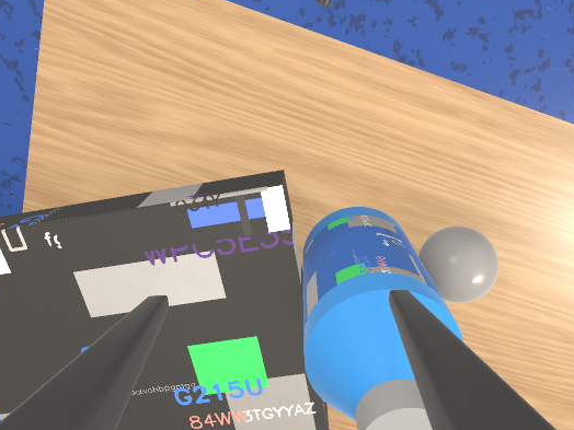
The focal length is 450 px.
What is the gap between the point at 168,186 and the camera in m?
0.261

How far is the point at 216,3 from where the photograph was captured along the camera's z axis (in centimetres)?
22.8

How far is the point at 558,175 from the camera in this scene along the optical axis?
25.2cm

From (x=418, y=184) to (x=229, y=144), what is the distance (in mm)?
109

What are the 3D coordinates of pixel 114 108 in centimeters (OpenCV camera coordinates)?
(-9.3, -5.7, 24.7)

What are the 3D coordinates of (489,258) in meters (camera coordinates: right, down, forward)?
(0.105, 0.023, 0.231)

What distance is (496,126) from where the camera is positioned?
0.244 m

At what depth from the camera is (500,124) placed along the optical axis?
0.244 metres

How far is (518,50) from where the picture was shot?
0.760 feet

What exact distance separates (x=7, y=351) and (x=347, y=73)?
9.89 inches

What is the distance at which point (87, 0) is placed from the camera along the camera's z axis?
0.229m

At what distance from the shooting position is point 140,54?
23.7cm

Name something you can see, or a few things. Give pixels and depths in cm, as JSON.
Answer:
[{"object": "ball", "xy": [460, 263], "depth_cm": 22.9}, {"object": "box", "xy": [122, 257], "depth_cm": 24.3}, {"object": "bottle", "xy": [368, 336], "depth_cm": 16.1}]
